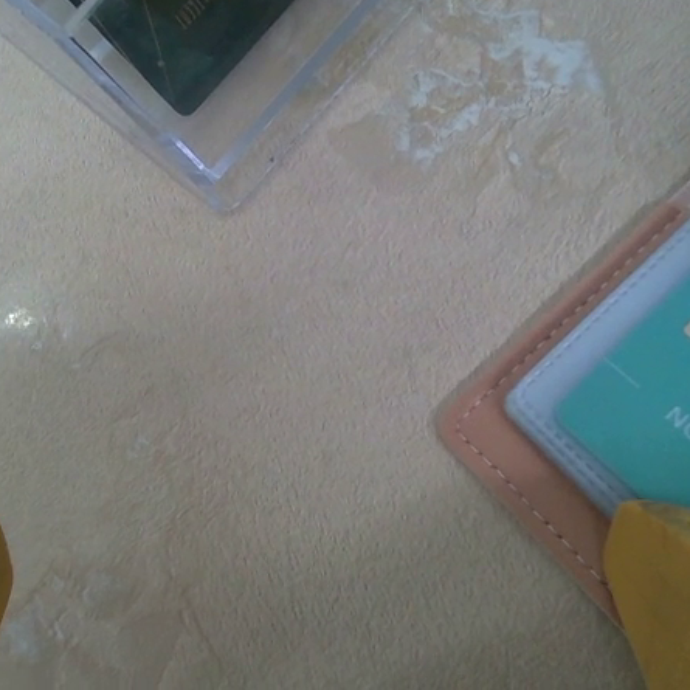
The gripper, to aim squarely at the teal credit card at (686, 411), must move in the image up.
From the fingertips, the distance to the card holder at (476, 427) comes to 3.8 centimeters.
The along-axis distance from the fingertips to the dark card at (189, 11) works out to 6.7 centimeters.
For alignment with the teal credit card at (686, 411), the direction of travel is right.
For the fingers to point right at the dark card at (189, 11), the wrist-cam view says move up.
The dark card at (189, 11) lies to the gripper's left.
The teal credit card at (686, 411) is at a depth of 9.1 centimeters.
